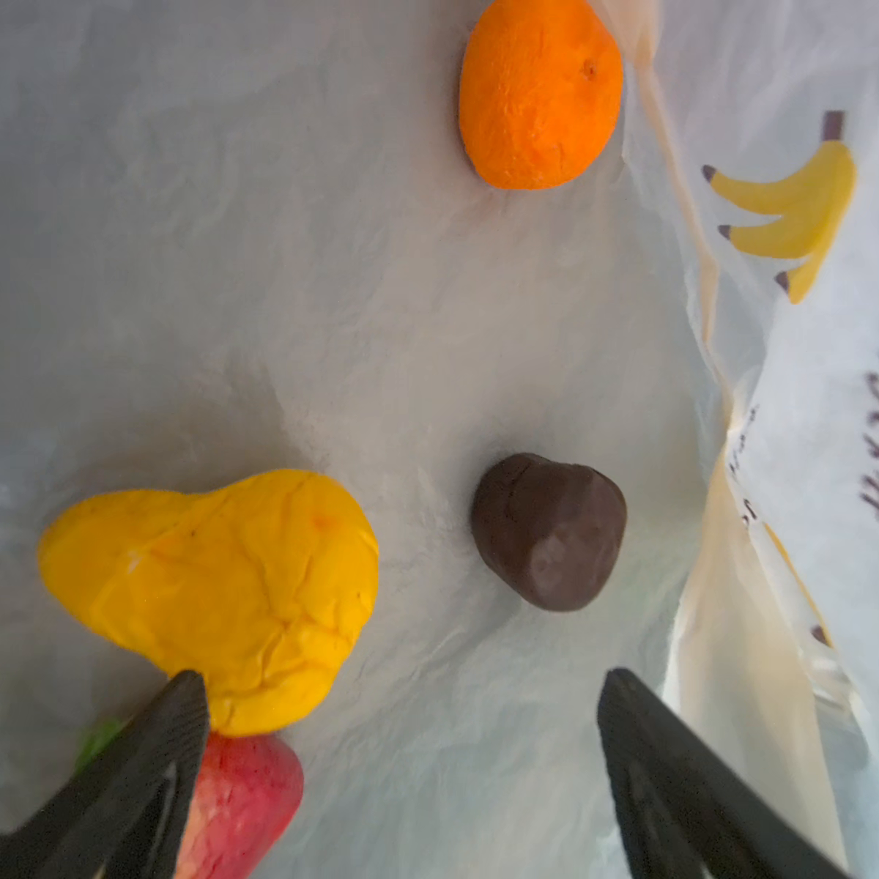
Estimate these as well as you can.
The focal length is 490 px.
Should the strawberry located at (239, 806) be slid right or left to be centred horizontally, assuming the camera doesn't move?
Right.
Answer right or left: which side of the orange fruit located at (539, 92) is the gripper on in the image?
Left.
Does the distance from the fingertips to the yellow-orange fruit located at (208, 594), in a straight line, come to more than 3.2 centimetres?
Yes.
